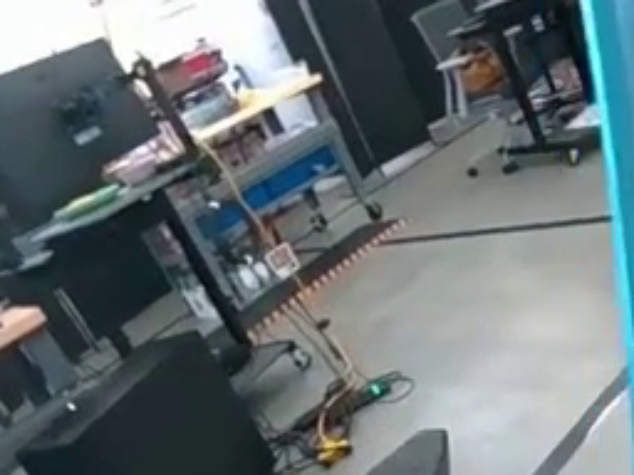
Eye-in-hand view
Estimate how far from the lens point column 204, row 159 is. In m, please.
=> about 3.29 m
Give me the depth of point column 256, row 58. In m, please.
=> about 5.33 m
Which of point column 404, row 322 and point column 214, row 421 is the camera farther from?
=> point column 404, row 322
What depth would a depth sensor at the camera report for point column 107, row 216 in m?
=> about 2.98 m
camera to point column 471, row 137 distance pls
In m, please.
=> about 5.55 m
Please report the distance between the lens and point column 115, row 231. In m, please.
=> about 3.12 m
